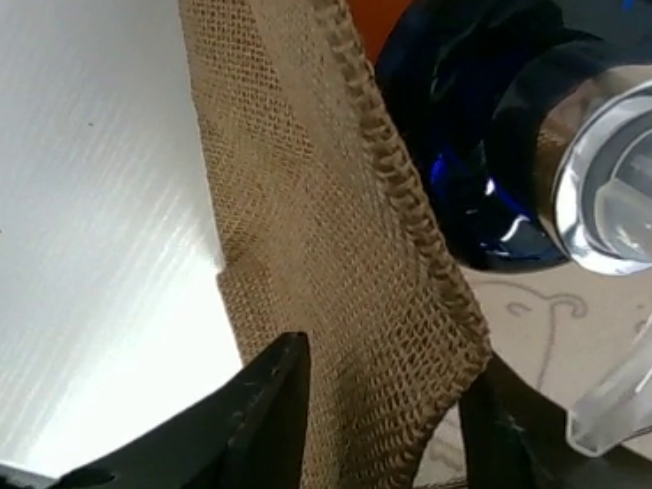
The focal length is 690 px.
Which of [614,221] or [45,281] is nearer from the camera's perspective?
[614,221]

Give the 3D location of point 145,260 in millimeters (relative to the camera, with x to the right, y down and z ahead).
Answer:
(-63, 6, 248)

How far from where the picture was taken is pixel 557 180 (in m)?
0.084

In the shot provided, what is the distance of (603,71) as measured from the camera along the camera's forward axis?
0.280ft

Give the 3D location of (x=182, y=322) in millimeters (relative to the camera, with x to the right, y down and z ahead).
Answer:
(-53, 29, 263)

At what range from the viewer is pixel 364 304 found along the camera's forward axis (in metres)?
0.117

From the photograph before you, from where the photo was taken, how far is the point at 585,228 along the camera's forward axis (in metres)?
0.086

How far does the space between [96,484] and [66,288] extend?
187 millimetres

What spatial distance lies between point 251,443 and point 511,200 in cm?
5.0

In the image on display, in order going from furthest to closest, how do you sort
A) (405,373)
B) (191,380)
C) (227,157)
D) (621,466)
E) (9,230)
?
(191,380)
(9,230)
(227,157)
(405,373)
(621,466)

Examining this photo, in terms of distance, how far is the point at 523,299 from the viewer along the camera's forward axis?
195 mm

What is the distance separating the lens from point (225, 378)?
0.914ft

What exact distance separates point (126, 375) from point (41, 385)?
0.030 metres

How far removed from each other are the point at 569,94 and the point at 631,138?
10 millimetres

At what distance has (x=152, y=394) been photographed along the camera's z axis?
275 millimetres

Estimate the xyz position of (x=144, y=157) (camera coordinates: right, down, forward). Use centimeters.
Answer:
(-5.9, -2.8, 23.1)

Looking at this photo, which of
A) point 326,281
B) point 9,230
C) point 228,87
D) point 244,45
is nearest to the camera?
point 326,281

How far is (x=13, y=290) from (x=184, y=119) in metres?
0.084

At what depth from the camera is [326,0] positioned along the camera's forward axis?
0.240ft

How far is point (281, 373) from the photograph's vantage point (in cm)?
11.8

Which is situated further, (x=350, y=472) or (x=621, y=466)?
(x=350, y=472)

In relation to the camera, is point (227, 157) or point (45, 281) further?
point (45, 281)
